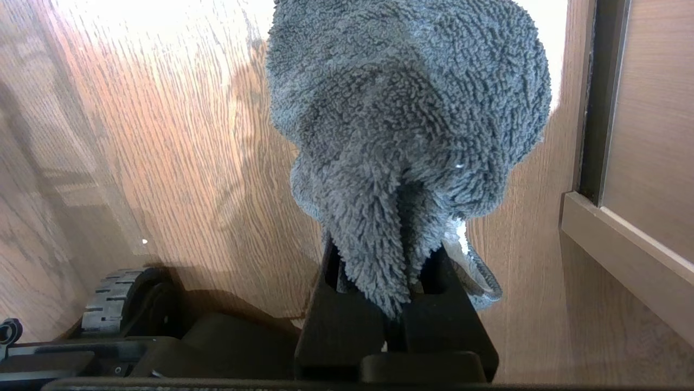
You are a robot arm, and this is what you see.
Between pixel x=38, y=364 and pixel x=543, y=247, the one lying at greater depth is pixel x=543, y=247.
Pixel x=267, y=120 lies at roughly 45.0 centimetres from the camera.
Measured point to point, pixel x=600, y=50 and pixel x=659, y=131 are 14.9 centimetres apart.
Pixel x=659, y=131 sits 32.4 centimetres from the camera.
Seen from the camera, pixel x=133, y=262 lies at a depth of 53.6 centimetres.
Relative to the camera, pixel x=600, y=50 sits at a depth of 41.7 centimetres.
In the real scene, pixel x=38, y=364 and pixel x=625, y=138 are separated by 65.4 centimetres, point to point.
